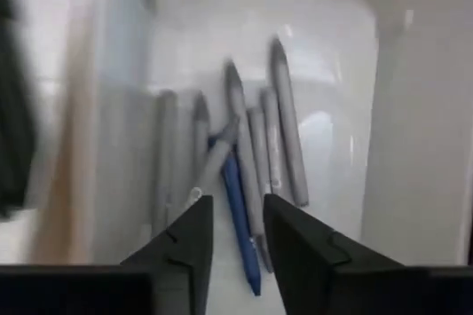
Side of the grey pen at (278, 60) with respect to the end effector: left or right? Right.
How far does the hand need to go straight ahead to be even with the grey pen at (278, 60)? Roughly 0.07 m.
